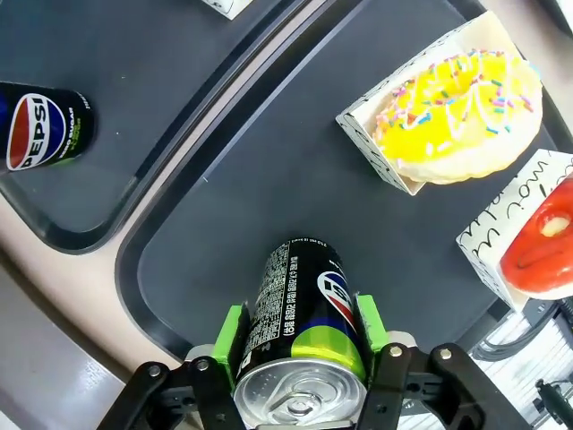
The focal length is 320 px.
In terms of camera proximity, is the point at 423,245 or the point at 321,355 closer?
the point at 321,355

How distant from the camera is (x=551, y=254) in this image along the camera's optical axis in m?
0.148

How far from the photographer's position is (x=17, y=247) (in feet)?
0.703

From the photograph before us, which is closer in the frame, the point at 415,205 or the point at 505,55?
the point at 505,55

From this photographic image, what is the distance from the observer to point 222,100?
7.39 inches

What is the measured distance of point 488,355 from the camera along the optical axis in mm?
428

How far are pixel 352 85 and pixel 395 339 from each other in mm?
152

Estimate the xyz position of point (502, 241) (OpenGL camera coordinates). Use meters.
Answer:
(0.132, -0.006, -0.175)

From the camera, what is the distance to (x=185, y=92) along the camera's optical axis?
0.607 feet

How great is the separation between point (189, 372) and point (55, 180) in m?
0.199

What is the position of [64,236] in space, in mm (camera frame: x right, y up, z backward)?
(-179, -4, -210)

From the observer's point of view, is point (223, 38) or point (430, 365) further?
point (223, 38)

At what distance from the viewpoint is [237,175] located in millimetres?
202

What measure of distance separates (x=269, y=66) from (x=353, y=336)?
161 millimetres

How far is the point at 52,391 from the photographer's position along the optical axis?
263mm

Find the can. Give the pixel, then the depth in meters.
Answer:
[300, 300], 0.125 meters

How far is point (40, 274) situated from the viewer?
222 mm

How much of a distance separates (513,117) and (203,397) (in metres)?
0.146
